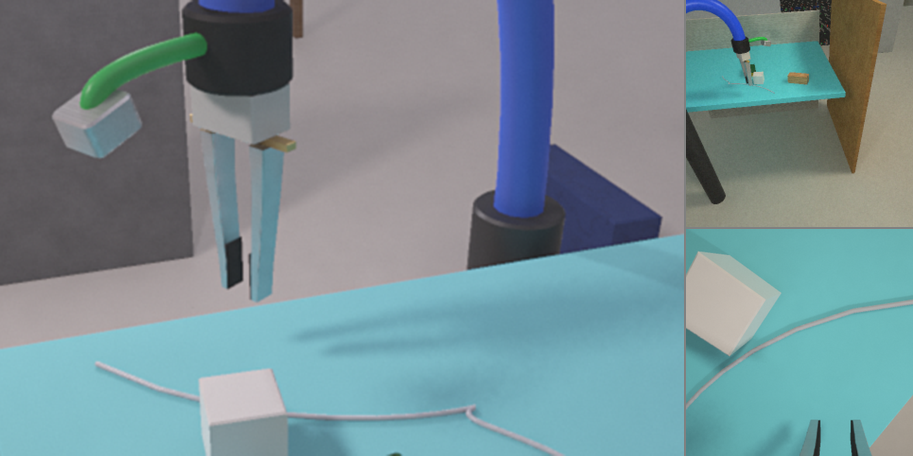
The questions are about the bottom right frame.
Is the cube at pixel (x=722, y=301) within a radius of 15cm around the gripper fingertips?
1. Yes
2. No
1.

